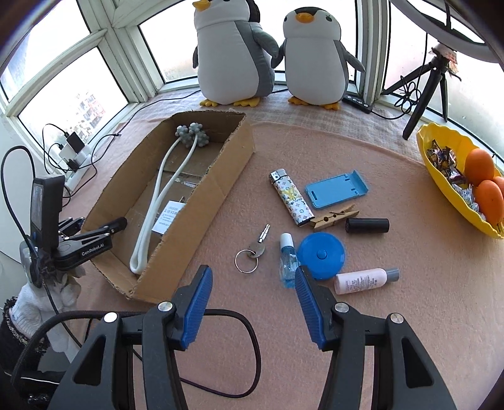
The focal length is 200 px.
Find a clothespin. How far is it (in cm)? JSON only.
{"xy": [334, 216], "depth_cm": 20.4}
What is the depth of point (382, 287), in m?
0.163
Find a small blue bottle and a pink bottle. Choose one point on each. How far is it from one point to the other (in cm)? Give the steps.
Small blue bottle: pixel (287, 263), depth ≈ 17.5 cm
Pink bottle: pixel (362, 281), depth ≈ 15.5 cm
Offset in the image plane ≈ 7.3 cm
Depth offset = 17.5 - 15.5 = 2.0 cm
Straight-line distance = √(offset in the image plane² + depth offset²) = √(7.3² + 2.0²) = 7.6 cm
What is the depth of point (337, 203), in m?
0.219
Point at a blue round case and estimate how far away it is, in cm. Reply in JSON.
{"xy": [320, 255], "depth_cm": 18.1}
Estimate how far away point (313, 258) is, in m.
0.182
